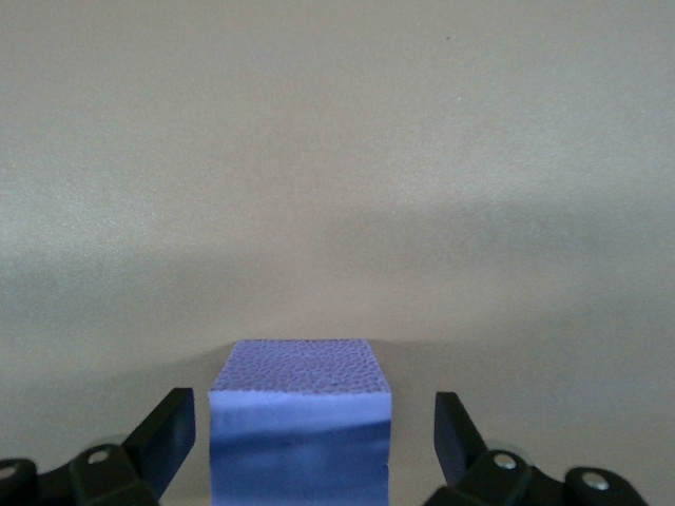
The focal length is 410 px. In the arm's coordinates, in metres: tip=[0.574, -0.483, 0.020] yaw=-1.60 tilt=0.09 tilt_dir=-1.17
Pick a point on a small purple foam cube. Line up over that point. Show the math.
Small purple foam cube: at (301, 416)
Where the gripper would land: (315, 412)
Gap right in the image ~ -0.004 m
Gap up in the image ~ 0.015 m
Image right, in the arm's axes = (cos(yaw), sin(yaw)) = (cos(-1.60), sin(-1.60)) = (-0.029, -1.000)
Image up, in the arm's axes = (-sin(yaw), cos(yaw)) = (1.000, -0.029)
Move = gap right * image right + gap up * image up = -0.004 * (-0.029, -1.000) + 0.015 * (1.000, -0.029) = (0.015, 0.004) m
Target = tip + move = (0.574, -0.483) + (0.015, 0.004) = (0.589, -0.479) m
Distance to move = sqrt(0.015**2 + 0.004**2) = 0.016 m
Lined up before the move (within 0.02 m)? 0.016 < 0.02, so yes
